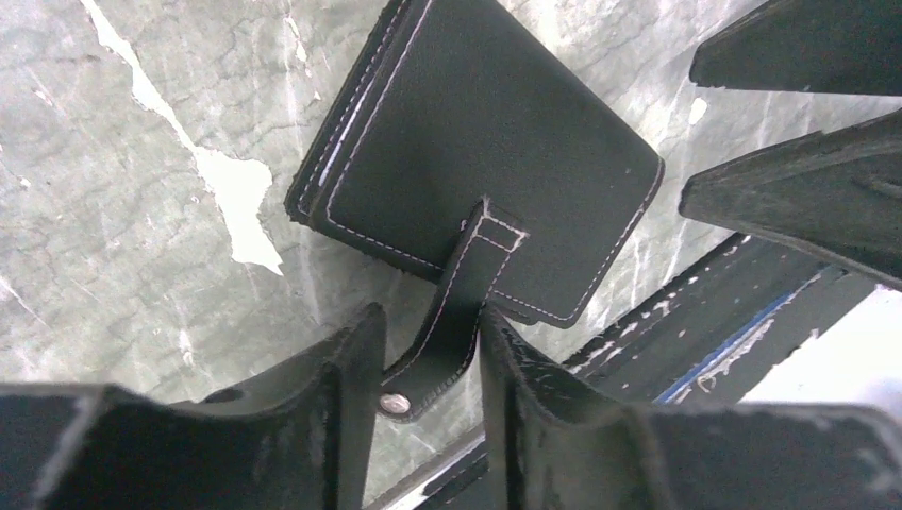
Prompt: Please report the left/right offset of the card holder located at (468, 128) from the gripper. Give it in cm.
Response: The side offset from the fingertips to the card holder located at (468, 128) works out to 1.1 centimeters right.

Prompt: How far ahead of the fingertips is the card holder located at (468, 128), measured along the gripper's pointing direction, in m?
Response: Measured along the approach axis, the fingertips are short of the card holder located at (468, 128) by 0.022 meters.

